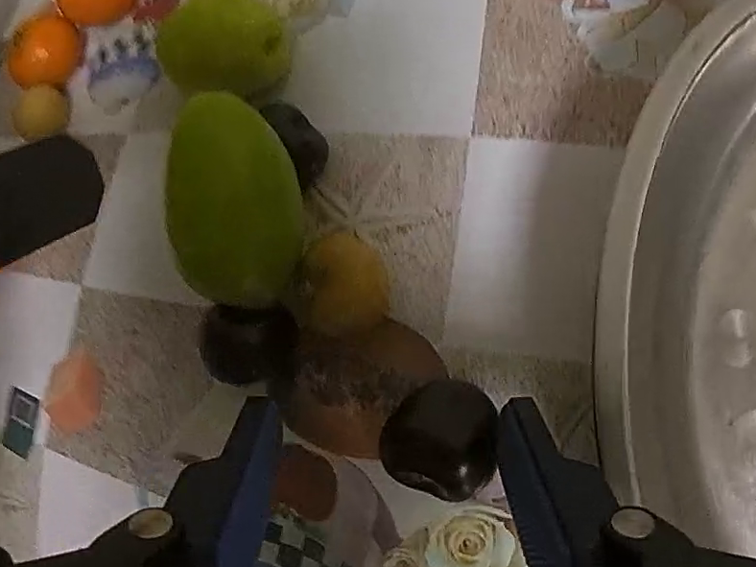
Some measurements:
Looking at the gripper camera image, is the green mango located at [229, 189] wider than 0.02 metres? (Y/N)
Y
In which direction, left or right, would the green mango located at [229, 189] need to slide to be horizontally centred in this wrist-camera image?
right
